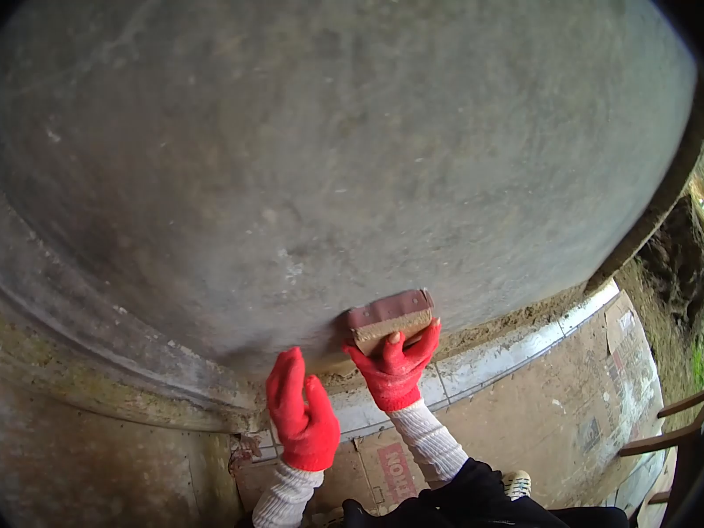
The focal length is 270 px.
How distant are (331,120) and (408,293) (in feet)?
0.713

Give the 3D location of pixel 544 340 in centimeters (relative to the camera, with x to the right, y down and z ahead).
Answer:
(51.6, 19.8, 56.4)

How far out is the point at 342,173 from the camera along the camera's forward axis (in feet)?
0.508

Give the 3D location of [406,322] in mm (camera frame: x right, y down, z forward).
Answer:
(59, 62, 285)

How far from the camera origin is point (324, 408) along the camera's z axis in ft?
0.829

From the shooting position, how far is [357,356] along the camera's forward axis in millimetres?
345

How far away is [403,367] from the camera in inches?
12.61

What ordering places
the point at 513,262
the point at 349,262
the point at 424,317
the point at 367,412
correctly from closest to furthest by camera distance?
the point at 349,262
the point at 424,317
the point at 513,262
the point at 367,412

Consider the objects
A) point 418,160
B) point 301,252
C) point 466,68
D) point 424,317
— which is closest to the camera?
point 466,68

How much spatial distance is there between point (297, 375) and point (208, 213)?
17.4cm

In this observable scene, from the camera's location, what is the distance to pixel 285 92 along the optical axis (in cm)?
10.5

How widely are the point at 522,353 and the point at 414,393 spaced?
400 mm

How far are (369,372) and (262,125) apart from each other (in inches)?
12.21

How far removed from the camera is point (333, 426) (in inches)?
9.97

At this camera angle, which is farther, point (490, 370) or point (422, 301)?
point (490, 370)

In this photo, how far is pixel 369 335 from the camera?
28.7cm

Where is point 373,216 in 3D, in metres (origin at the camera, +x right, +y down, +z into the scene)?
(0.015, -0.034, 0.193)

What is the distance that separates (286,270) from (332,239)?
0.048m

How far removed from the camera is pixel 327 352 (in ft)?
1.383

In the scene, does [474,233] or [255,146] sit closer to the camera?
[255,146]

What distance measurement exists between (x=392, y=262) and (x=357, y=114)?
0.485ft

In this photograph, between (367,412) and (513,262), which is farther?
(367,412)

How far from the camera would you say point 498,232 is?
251 mm
